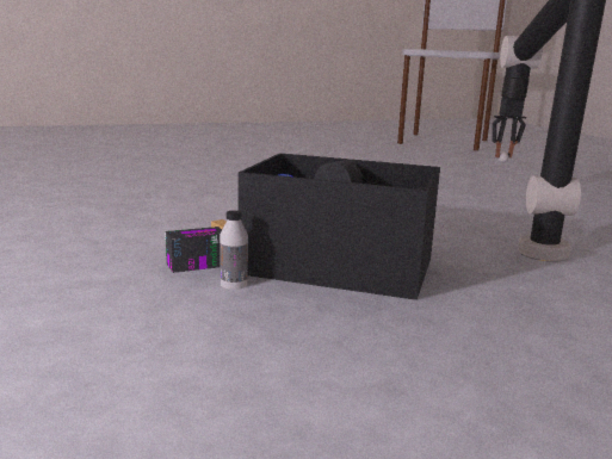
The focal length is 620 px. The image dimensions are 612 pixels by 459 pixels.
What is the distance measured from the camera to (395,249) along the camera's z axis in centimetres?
120.3

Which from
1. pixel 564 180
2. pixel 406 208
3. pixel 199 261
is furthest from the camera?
pixel 564 180

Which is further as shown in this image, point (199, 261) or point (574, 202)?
point (574, 202)

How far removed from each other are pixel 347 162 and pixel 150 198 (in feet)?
2.578

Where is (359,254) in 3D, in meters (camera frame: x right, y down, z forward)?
(0.106, 0.050, 1.227)

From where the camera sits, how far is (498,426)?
814mm

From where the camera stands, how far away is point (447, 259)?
146.4 centimetres

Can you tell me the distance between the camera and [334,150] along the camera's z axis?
2.909 meters

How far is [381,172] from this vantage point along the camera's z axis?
142.9 centimetres

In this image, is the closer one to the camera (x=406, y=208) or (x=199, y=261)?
(x=406, y=208)

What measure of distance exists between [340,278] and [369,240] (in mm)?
102

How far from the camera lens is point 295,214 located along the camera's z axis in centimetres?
124.4

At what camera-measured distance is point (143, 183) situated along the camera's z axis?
6.965 ft

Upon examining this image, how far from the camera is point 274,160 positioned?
56.86 inches

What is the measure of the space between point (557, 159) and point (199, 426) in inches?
40.93

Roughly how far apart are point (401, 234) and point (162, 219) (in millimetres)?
766

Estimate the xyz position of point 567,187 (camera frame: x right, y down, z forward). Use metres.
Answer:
(0.604, -0.096, 1.443)
